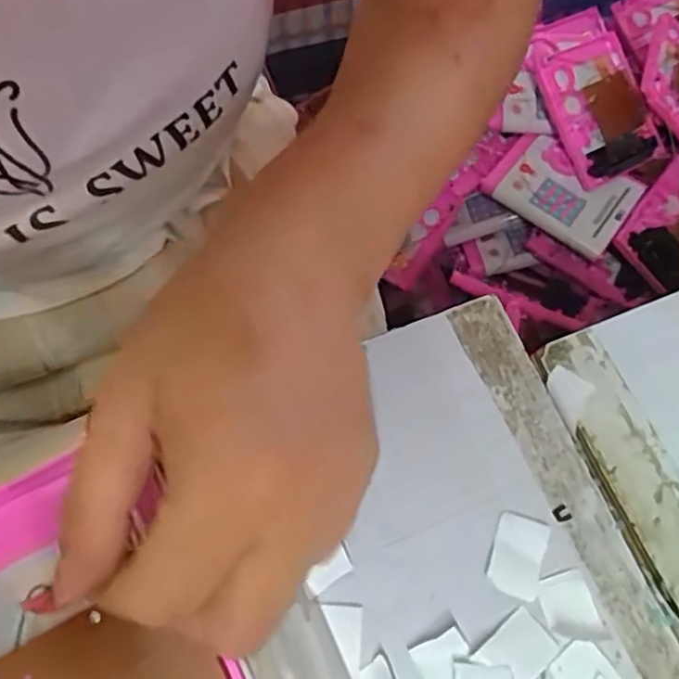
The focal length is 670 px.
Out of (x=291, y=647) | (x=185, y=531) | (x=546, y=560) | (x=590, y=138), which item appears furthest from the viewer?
(x=590, y=138)

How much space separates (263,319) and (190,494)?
0.049 meters

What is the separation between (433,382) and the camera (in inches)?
11.78

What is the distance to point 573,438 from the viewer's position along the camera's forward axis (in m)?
0.287

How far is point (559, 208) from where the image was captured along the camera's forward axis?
2.477 feet

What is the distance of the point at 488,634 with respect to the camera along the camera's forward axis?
26.1 cm

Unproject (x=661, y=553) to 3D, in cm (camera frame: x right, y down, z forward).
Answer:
(12.7, 8.3, 26.3)

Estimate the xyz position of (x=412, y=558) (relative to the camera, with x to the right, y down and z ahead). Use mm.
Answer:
(30, 85, 272)

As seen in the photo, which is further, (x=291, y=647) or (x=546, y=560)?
(x=546, y=560)

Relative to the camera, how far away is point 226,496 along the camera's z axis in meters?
0.173

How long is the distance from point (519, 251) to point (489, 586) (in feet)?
1.998

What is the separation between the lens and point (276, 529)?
0.187 meters

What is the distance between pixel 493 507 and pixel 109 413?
0.160 metres

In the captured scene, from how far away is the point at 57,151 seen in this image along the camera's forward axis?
205 mm

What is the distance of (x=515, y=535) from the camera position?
0.273m

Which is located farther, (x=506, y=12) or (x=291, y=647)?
(x=506, y=12)

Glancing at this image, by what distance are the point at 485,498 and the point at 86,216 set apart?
0.623ft

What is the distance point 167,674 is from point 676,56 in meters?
0.859

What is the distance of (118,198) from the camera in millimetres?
250

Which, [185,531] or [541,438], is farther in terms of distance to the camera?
[541,438]

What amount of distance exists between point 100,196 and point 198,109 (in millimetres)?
47

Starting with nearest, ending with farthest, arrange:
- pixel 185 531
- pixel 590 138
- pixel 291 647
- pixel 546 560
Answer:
pixel 185 531, pixel 291 647, pixel 546 560, pixel 590 138

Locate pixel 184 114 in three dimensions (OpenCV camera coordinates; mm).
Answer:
(-55, -82, 243)
